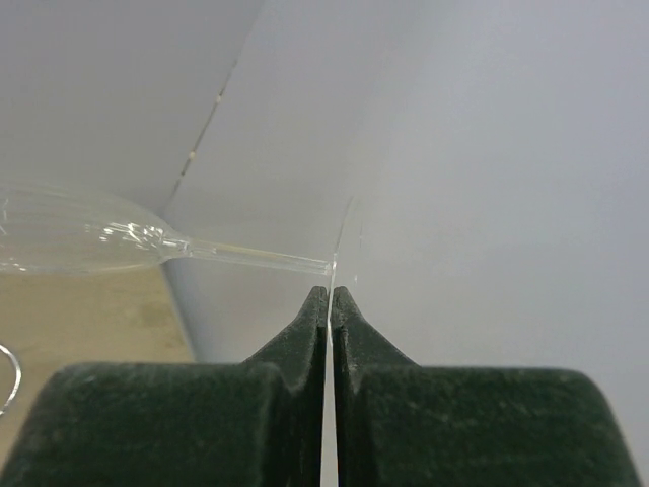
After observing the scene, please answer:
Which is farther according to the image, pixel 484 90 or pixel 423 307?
pixel 423 307

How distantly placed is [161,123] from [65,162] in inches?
5.40

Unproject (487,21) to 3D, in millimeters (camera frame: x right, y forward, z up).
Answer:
(117, 294, 170)

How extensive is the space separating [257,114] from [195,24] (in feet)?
0.390

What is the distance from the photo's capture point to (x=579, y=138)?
0.857 ft

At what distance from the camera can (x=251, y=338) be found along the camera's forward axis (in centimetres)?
55.7

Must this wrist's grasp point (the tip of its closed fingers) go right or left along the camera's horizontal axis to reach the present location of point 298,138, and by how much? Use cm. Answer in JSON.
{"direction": "left", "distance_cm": 3.6}

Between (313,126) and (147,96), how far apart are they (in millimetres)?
235

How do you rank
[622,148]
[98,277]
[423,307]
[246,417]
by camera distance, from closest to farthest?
1. [246,417]
2. [622,148]
3. [423,307]
4. [98,277]

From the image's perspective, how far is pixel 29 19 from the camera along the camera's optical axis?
37.5cm

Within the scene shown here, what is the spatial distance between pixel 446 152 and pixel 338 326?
0.265m

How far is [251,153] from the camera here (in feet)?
1.716

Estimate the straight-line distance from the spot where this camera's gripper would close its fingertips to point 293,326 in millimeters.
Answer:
47

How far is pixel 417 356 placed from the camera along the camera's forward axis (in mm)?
372

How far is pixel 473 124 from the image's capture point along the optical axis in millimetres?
310

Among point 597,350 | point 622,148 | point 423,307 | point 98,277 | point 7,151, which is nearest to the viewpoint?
point 622,148

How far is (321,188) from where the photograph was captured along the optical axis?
0.438 m

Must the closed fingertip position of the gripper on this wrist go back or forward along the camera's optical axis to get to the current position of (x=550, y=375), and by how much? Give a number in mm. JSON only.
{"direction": "back", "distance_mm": 116}

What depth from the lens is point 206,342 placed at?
647mm

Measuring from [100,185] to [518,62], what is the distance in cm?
57.7

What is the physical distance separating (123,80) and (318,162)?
10.27 inches

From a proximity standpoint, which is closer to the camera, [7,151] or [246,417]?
[246,417]

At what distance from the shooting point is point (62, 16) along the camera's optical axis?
0.385m

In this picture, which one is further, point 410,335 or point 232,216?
point 232,216

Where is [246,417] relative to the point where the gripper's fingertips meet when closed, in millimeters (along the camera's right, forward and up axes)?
(-6, -118, 2)

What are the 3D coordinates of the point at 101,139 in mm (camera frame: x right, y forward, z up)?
(-307, 527, 146)

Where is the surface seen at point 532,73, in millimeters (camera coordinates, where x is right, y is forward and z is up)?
(142, 276, 123)
